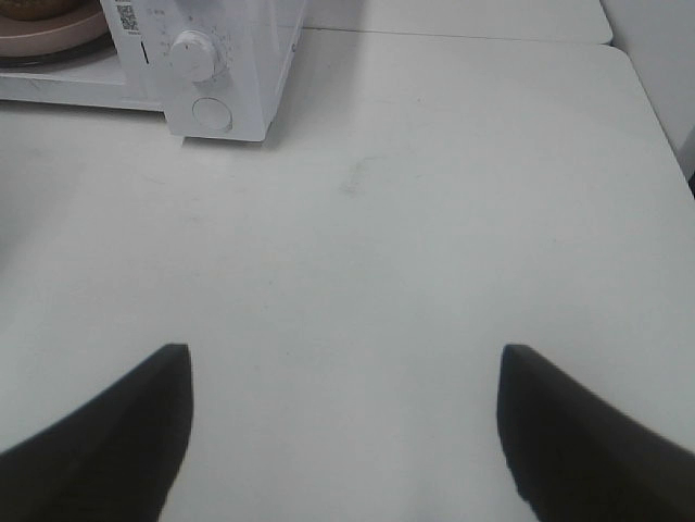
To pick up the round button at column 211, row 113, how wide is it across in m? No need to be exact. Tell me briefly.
Somewhere near 0.03 metres.
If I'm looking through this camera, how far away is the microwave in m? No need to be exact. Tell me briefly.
0.44 metres.
